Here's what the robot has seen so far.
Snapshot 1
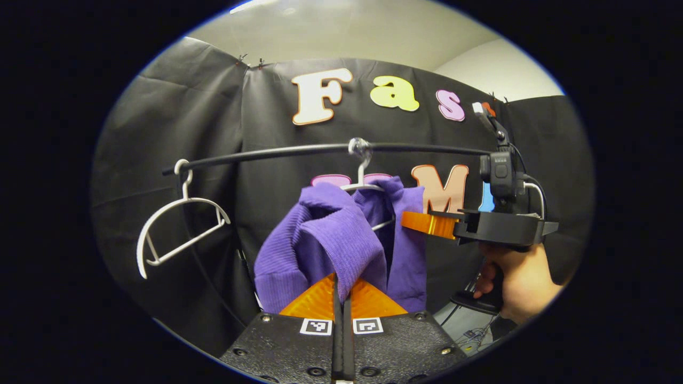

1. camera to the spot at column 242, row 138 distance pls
59.2 cm
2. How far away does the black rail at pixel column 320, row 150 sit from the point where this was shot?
27.3 cm
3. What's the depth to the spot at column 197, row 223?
37.9 cm
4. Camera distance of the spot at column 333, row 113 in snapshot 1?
61.4 cm
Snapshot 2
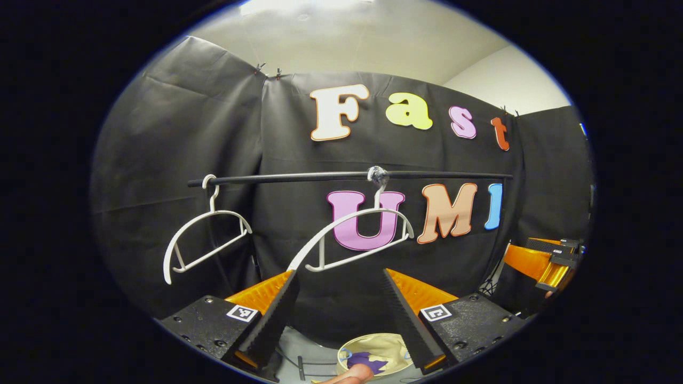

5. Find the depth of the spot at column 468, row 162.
63.6 cm
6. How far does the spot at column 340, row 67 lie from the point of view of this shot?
71.3 cm
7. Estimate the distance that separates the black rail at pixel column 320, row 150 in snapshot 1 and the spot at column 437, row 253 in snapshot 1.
72.2 cm
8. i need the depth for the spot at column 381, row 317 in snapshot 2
63.6 cm
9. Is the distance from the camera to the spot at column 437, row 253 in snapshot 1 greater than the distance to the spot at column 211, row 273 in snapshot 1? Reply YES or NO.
YES
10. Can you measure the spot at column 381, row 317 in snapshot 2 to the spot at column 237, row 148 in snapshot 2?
109.8 cm
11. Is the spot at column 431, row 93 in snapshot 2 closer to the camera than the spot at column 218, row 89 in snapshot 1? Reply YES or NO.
NO
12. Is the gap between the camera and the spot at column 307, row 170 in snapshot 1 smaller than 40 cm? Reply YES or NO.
NO
